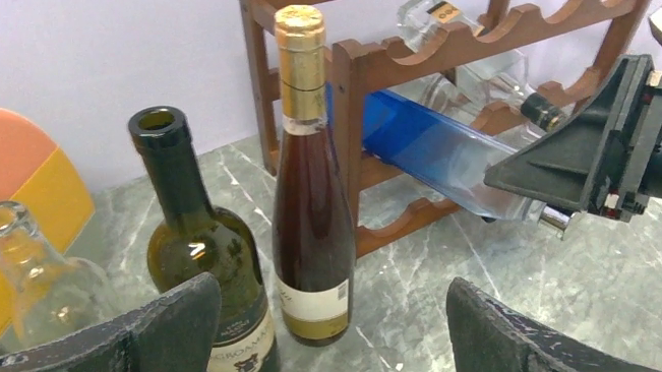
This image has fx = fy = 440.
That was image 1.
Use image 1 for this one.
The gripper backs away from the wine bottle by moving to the right.
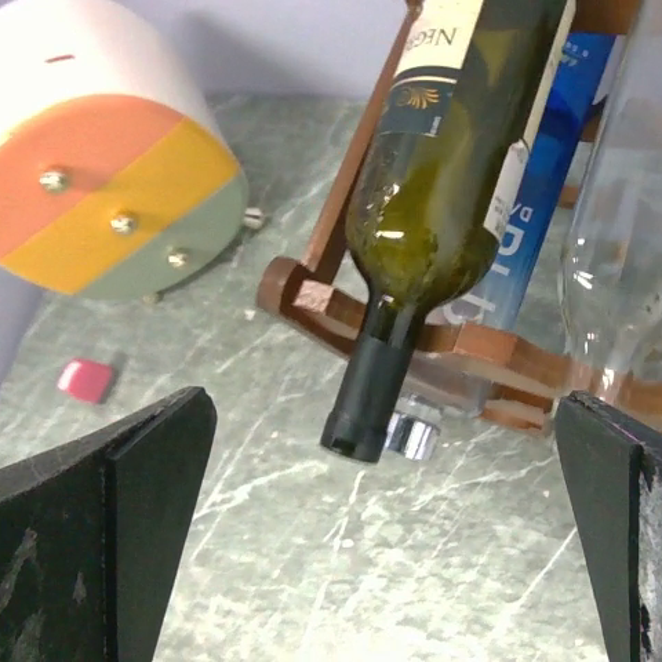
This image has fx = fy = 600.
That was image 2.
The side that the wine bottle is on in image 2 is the right.
